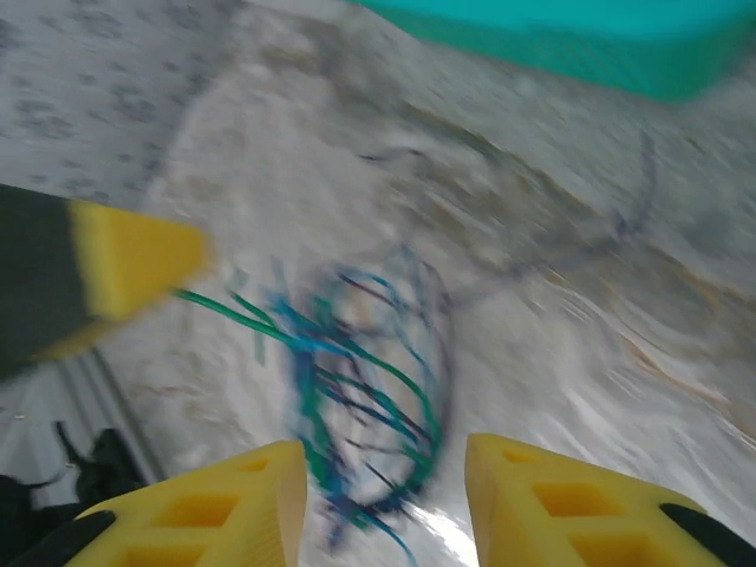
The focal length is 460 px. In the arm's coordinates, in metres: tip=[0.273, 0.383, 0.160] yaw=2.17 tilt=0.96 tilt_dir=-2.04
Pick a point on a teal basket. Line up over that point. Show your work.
Teal basket: pixel (676, 36)
Going straight down, the gripper lands at: (569, 453)
Error right in the image ≈ 0.070 m
Error up in the image ≈ 0.102 m
Image right, in the arm's axes = (cos(yaw), sin(yaw)) = (cos(2.17), sin(2.17)) = (-0.564, 0.826)
Image up, in the arm's axes = (-sin(yaw), cos(yaw)) = (-0.826, -0.564)
Move = error right * image right + error up * image up = 0.070 * (-0.564, 0.826) + 0.102 * (-0.826, -0.564) = (-0.124, 0.000) m
Target = tip + move = (0.273, 0.383) + (-0.124, 0.000) = (0.149, 0.383) m
Length of the move = sqrt((-0.124)^2 + 0.000^2) = 0.124 m
Already lined up (within 0.02 m)? 0.124 >= 0.02, so no
